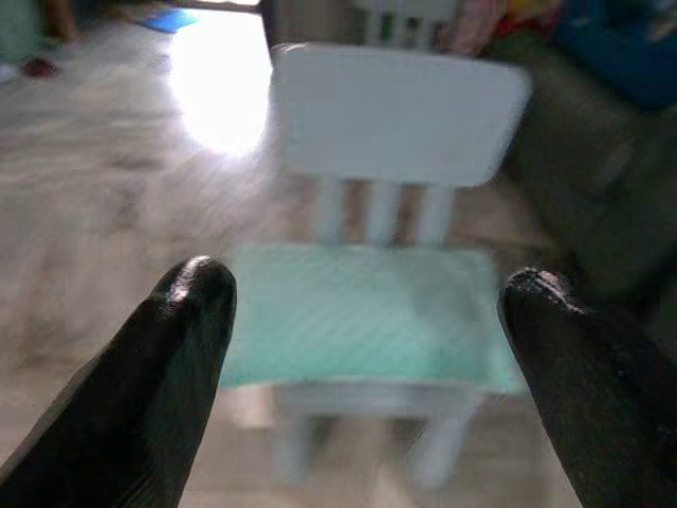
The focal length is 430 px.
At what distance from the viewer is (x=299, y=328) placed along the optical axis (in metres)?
0.584

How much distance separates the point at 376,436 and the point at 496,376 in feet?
1.221

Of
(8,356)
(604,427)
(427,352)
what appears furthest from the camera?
(8,356)

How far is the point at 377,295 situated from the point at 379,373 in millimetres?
110

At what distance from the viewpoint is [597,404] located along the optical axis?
69 mm

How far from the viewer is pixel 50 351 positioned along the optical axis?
0.911 m

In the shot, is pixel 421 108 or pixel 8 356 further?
pixel 8 356

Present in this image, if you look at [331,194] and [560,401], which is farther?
[331,194]

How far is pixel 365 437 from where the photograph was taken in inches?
33.83

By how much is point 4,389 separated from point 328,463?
2.142 feet

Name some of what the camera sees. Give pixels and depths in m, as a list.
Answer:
- pillow (360, 312): 0.599 m

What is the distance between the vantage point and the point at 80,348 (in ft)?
3.028

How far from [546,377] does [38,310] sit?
1170mm

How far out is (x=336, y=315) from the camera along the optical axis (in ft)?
1.955

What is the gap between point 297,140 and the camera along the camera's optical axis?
646 mm

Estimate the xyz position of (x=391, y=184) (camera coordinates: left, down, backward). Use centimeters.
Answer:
(-7.8, -11.1, -69.4)

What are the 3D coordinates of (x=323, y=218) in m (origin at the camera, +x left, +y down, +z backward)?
(0.034, -0.059, -0.721)

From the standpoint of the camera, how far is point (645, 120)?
92.7 cm
